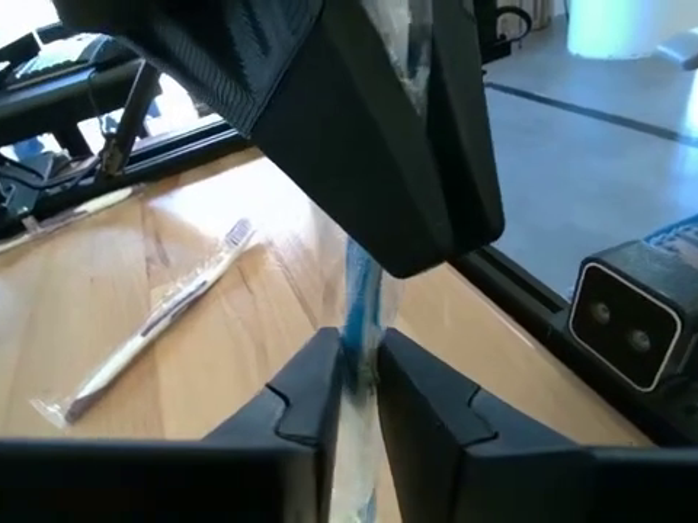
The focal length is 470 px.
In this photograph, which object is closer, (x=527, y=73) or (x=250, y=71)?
(x=250, y=71)

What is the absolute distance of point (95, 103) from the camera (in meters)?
0.748

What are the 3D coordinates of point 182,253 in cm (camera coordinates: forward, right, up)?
(37.2, -13.5, 0.7)

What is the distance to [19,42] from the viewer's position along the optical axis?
875 mm

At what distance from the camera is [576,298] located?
0.212m

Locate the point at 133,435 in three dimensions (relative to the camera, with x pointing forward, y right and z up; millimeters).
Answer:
(233, -112, -90)

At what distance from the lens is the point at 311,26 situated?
0.062 m

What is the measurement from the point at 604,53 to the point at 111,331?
3115 mm

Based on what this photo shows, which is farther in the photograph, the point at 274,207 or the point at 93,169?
the point at 93,169

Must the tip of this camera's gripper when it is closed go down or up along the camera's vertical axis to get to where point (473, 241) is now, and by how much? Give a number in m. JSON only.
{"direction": "up", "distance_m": 0.023}

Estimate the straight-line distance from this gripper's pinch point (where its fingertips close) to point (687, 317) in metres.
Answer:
0.129

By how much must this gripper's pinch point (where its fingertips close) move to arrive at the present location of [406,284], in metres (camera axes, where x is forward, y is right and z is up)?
(0.184, 0.034, 0.006)

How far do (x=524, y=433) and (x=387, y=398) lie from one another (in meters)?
0.034

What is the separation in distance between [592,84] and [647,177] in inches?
40.13

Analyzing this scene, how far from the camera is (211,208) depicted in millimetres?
429

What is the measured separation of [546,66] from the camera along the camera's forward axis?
2943 mm

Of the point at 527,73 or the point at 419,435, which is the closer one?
the point at 419,435

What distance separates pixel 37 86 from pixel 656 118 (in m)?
2.325

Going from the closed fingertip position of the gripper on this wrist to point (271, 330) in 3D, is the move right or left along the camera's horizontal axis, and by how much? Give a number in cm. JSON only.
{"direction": "left", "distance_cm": 4.8}

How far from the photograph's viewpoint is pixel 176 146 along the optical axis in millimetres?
544

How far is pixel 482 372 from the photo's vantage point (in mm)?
231

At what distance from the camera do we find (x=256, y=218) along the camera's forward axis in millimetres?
398

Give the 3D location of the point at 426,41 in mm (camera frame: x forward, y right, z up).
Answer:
(72, 12, 33)

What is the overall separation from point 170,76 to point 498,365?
0.202 m

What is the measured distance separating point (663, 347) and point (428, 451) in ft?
0.485

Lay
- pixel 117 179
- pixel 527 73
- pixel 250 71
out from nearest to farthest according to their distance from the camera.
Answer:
pixel 250 71, pixel 117 179, pixel 527 73

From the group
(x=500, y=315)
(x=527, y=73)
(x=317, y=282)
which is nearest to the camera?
(x=500, y=315)
